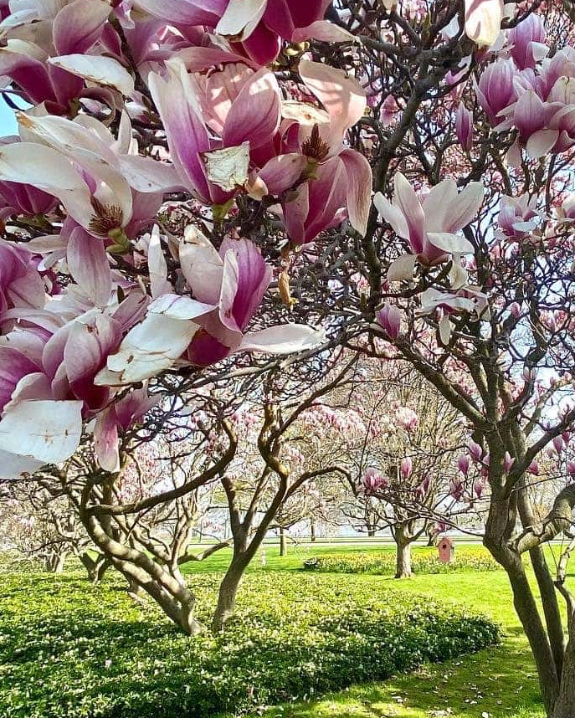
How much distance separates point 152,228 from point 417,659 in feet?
30.9

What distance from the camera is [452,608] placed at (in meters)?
12.0

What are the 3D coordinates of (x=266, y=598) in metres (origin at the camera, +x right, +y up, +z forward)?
(-0.28, -3.96, 13.11)

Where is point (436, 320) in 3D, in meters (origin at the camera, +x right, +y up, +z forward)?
(0.32, 0.08, 1.62)

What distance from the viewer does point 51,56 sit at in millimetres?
926

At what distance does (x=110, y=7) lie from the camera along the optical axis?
3.01ft

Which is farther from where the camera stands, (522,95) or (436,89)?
(436,89)

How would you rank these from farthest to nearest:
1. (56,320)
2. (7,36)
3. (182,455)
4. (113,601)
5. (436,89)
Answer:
(113,601)
(182,455)
(436,89)
(7,36)
(56,320)

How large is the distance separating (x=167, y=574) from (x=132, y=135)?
950 cm

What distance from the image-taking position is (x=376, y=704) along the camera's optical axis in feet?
24.9

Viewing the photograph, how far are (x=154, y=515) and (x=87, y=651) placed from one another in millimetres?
3318

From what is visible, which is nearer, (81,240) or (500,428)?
(81,240)

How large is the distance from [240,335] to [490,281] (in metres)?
2.23

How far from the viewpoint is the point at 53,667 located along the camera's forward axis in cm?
870

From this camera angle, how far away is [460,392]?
14.5ft

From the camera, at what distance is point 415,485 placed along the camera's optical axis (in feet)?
17.1

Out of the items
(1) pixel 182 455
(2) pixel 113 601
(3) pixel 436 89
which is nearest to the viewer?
(3) pixel 436 89

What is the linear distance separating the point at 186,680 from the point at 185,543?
5.59 m

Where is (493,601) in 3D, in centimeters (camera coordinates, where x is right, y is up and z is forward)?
(394, -459, 1442)

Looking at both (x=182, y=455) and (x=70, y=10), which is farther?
(x=182, y=455)

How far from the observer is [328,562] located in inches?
895

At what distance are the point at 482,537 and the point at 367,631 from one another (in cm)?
611

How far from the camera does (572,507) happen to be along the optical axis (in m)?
4.77
